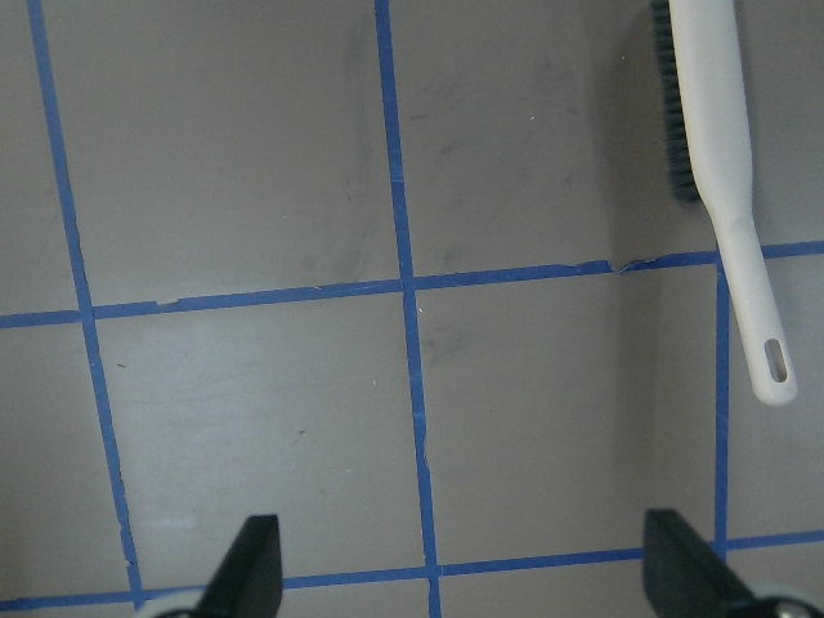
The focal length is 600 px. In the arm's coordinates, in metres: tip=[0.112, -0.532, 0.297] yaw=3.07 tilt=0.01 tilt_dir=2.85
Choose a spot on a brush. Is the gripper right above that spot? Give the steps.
Brush: at (697, 32)
Where the gripper would land: (428, 345)
Gap right in the picture ≈ 0.170 m
Gap up in the picture ≈ 0.205 m
Picture right, in the arm's axes = (cos(yaw), sin(yaw)) = (cos(3.07), sin(3.07)) = (-0.997, 0.072)
Picture up, in the arm's axes = (-sin(yaw), cos(yaw)) = (-0.072, -0.997)
Move = gap right × picture right + gap up × picture up = 0.170 × (-0.997, 0.072) + 0.205 × (-0.072, -0.997) = (-0.184, -0.192) m
Goal = tip + move = (0.112, -0.532) + (-0.184, -0.192) = (-0.072, -0.724) m
Distance to move = √((-0.184)² + (-0.192)²) = 0.266 m
Lined up (within 0.02 m)? 0.266 ≥ 0.02, so no
